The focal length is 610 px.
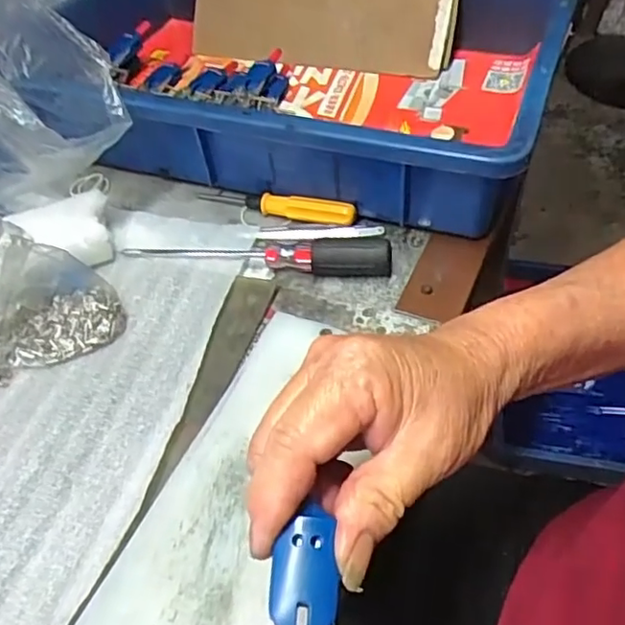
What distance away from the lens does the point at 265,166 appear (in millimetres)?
423

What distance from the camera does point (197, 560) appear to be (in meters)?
0.27

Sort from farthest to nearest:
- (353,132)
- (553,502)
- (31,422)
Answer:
(553,502) > (353,132) > (31,422)

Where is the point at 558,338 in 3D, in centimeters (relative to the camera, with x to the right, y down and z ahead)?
(10.0, 1.1, 24.6)

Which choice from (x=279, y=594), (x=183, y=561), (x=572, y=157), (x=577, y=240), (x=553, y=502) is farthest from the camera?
(x=572, y=157)

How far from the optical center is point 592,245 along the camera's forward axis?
1439 mm

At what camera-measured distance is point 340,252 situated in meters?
0.38

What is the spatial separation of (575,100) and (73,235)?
1.78 meters

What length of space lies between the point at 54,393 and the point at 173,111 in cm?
19.5

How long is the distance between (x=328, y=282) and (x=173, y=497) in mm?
167

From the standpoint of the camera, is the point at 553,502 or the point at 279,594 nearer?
the point at 279,594

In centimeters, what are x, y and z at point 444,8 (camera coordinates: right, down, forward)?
(11.5, -26.6, 53.1)

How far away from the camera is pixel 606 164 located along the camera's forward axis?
1.63m

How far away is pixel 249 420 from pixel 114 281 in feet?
0.48

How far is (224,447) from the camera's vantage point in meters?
0.30

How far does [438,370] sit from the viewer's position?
0.689 feet

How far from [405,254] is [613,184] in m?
1.41

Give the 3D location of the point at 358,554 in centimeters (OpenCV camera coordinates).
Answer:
(1.5, 7.7, 19.2)

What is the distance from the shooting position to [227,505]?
0.28 m

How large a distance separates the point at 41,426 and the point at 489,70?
18.30 inches

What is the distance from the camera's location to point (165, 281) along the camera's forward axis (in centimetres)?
38.9

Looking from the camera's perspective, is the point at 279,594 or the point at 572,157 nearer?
the point at 279,594
